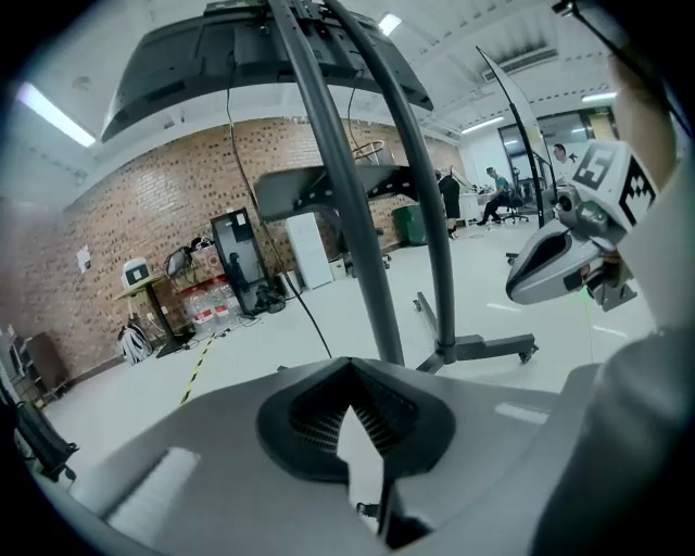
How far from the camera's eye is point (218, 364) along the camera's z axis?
0.816 m

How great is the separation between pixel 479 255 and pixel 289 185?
1.816 m

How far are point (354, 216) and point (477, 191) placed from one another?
5543 millimetres

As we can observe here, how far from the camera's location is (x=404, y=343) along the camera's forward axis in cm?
66.5

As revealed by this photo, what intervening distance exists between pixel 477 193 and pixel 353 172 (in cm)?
530.9

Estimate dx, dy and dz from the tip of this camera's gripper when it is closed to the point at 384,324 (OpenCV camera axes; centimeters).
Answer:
(6.0, 2.9, 17.0)

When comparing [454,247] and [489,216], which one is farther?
[489,216]

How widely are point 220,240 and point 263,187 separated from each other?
152.8cm

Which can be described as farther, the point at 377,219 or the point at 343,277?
the point at 377,219

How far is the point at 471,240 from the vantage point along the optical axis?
200.8 centimetres

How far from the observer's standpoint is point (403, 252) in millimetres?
2446

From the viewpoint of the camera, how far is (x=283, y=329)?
1.103 metres

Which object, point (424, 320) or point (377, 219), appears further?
point (377, 219)

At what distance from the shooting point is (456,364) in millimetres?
461

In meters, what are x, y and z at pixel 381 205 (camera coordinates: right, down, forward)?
(0.591, -1.217, 2.601)

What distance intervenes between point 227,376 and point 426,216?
1.130 metres

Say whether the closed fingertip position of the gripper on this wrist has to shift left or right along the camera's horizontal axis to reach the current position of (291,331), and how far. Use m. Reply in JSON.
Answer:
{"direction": "left", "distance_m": 0.381}

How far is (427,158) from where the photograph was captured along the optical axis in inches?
11.38

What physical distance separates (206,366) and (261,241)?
147.1 centimetres

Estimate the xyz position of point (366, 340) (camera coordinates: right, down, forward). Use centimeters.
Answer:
(9.6, 30.6, 76.1)

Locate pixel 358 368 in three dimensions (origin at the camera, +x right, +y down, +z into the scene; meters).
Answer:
(0.007, 0.055, 0.091)

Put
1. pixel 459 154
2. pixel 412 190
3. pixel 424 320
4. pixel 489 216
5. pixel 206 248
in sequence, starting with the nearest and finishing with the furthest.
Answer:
pixel 412 190
pixel 424 320
pixel 206 248
pixel 489 216
pixel 459 154

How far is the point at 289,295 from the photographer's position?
5.774ft

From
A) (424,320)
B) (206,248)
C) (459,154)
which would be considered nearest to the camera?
(424,320)

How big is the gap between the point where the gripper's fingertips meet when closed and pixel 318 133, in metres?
0.301

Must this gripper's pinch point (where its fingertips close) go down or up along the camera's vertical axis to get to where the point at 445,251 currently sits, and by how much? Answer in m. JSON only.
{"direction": "up", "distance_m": 0.114}

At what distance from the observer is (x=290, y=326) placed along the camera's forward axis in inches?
44.64
